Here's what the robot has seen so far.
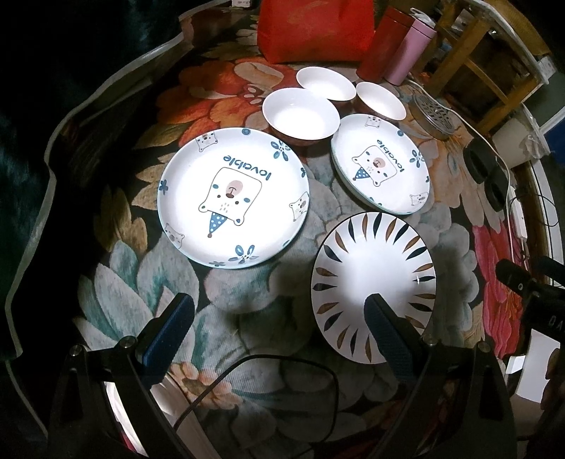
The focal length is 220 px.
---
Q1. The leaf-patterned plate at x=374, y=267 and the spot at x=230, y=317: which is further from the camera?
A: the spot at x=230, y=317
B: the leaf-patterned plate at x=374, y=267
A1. B

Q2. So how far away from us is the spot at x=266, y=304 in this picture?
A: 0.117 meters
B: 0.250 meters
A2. B

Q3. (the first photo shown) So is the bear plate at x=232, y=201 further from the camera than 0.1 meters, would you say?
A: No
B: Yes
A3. B

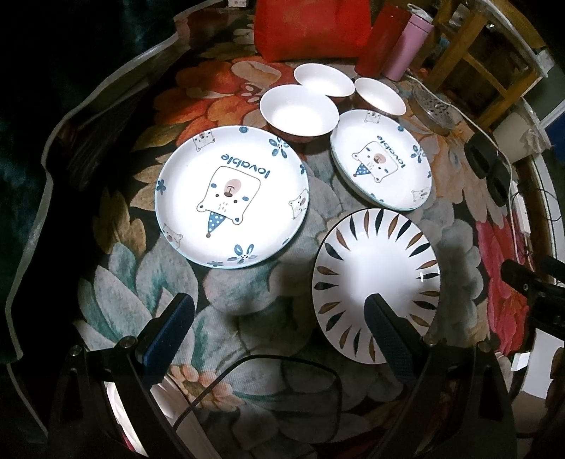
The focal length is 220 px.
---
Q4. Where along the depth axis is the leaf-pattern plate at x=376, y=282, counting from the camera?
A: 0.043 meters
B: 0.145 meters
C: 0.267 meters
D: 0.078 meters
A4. C

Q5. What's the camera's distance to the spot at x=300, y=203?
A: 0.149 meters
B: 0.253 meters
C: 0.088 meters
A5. B

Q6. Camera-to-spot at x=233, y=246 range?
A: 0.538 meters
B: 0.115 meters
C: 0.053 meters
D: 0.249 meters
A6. D

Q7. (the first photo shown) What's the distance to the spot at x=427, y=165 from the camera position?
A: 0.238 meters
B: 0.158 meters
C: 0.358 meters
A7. C

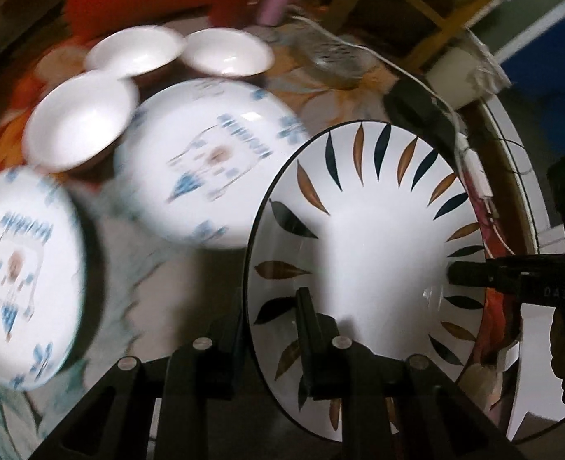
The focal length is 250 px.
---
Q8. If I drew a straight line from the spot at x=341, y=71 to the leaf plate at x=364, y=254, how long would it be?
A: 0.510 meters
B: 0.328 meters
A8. B

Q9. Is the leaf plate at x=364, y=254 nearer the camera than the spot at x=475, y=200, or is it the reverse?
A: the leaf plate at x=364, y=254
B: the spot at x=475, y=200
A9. A

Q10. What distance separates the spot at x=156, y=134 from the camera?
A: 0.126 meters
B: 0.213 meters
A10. B

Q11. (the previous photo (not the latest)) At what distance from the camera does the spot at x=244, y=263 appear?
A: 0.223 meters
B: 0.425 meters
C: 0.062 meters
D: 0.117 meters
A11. A

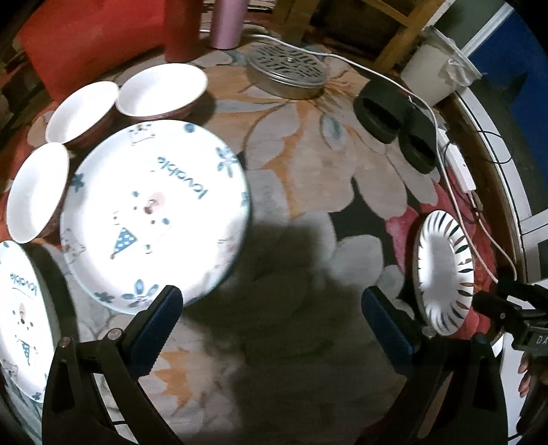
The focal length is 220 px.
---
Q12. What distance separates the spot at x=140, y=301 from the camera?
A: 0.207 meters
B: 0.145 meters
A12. B

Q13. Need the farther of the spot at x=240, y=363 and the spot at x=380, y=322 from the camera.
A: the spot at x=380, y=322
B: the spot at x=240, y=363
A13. B

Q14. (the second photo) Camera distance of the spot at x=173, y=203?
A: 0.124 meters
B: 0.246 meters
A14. B

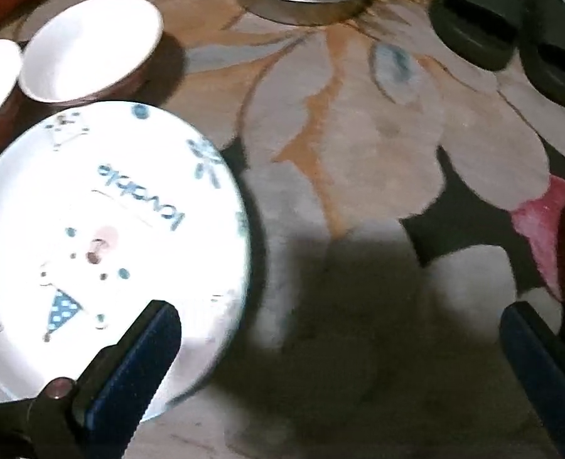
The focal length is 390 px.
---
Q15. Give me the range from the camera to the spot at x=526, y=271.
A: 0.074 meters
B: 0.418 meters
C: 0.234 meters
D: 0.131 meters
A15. C

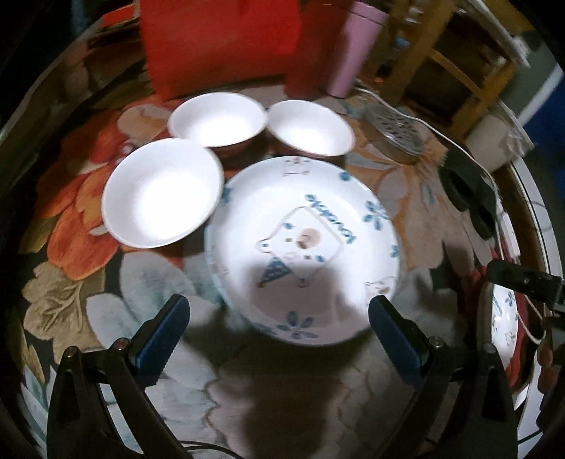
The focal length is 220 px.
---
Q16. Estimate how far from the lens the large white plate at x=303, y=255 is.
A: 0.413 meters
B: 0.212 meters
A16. B

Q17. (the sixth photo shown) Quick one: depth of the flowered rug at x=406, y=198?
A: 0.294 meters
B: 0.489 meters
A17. A

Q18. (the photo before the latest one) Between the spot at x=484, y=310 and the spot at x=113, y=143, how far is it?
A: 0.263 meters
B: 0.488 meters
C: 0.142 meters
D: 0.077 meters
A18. A

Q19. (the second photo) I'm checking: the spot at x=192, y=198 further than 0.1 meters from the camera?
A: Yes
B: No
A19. A

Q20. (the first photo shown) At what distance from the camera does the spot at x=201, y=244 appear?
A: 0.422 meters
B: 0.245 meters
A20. B

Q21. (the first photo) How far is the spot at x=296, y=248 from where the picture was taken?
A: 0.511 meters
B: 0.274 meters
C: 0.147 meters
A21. B

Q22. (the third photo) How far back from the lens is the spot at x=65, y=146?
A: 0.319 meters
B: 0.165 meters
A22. B

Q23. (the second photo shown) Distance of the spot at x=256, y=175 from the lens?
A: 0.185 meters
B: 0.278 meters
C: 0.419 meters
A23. B

